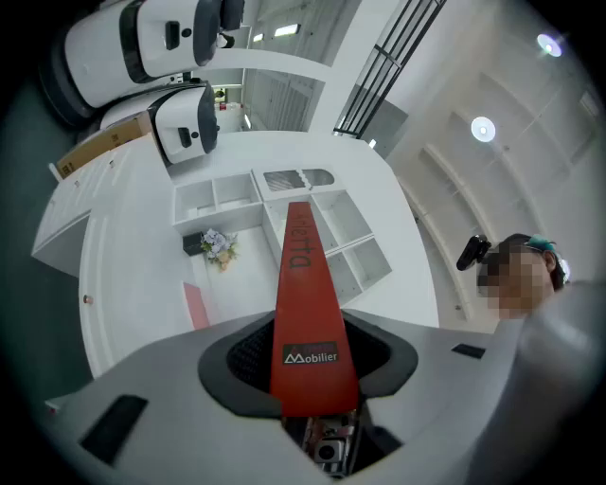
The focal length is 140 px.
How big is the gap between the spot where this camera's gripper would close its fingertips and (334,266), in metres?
0.775

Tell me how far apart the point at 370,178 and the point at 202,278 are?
6.791ft

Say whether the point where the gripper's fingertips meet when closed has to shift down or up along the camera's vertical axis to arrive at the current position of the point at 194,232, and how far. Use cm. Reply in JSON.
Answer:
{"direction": "up", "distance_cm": 10.4}

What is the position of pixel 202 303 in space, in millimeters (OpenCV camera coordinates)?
(-528, 322, 616)

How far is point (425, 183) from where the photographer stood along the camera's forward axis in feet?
10.277

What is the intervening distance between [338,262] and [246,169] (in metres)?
1.112

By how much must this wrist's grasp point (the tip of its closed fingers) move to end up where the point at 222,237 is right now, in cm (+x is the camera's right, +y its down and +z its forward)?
(-41.9, -7.5, 55.9)

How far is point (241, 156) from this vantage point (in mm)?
1214

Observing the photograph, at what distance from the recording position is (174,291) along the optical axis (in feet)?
1.375

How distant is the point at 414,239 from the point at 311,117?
6.940ft

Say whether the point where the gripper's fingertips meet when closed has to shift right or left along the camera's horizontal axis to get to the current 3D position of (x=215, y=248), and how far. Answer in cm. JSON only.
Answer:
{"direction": "left", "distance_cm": 44.3}

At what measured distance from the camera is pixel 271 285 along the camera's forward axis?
822 mm

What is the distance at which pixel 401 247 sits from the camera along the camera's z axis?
4.219 ft

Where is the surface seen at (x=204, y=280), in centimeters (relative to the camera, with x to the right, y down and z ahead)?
(-55.3, 22.0, 69.2)

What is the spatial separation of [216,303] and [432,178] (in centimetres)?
499.5

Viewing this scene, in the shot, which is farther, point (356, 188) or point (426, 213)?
point (426, 213)

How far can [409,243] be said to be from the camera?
4.483ft

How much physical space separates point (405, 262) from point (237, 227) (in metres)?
1.484

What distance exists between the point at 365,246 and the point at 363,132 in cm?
265.9

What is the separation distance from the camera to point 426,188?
10.386ft

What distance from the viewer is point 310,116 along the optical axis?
1664mm

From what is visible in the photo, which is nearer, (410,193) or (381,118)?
(381,118)

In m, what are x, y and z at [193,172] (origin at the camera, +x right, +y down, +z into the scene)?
(-0.948, -0.591, 0.979)

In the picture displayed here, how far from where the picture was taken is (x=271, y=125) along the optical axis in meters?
2.933

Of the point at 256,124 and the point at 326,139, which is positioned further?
the point at 256,124

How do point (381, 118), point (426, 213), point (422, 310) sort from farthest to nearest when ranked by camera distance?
point (426, 213), point (381, 118), point (422, 310)

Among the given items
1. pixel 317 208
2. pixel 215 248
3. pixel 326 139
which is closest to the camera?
pixel 215 248
